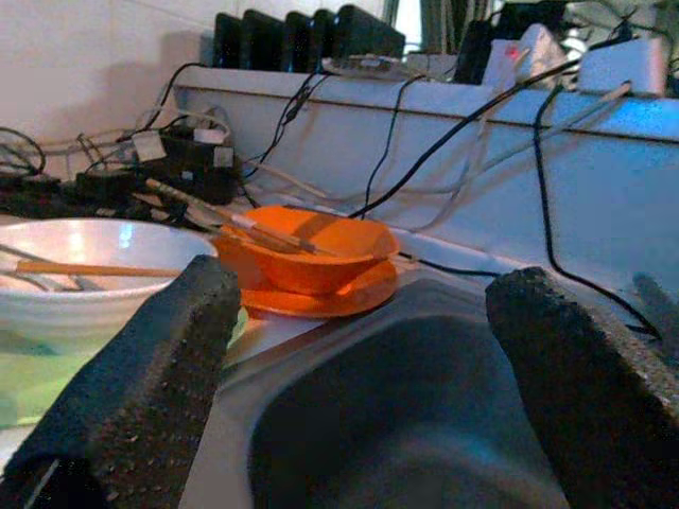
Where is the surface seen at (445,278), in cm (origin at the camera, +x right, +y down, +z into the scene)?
(13.7, 3.8, 53.1)

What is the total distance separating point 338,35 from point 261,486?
63.9 cm

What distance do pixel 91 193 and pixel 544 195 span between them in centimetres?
54.6

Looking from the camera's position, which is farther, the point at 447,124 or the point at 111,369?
the point at 447,124

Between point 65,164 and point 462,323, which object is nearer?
point 462,323

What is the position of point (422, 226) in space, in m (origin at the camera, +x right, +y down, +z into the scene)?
(0.119, -0.029, 0.582)

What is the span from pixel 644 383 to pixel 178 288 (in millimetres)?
78

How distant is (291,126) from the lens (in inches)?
27.44

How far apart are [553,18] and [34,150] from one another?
2.556ft

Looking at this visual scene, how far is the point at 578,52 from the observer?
47.4 centimetres

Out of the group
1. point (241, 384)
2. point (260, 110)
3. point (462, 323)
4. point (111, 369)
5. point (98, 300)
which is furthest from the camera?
point (260, 110)

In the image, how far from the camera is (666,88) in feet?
1.281

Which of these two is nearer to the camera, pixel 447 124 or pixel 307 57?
pixel 447 124

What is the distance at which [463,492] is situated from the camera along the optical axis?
43.1cm

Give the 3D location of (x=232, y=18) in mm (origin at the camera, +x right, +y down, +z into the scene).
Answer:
(-197, -444, 828)

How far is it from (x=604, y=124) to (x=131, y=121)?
2.542 ft

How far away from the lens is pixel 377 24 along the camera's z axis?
703 millimetres

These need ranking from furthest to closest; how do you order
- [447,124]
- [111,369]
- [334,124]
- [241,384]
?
[334,124] > [447,124] > [241,384] > [111,369]

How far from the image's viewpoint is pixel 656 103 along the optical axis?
15.37 inches

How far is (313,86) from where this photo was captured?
0.635 m

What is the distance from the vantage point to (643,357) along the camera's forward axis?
0.211 feet

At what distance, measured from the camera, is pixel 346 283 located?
42.6cm

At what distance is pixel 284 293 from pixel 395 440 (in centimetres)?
19.2
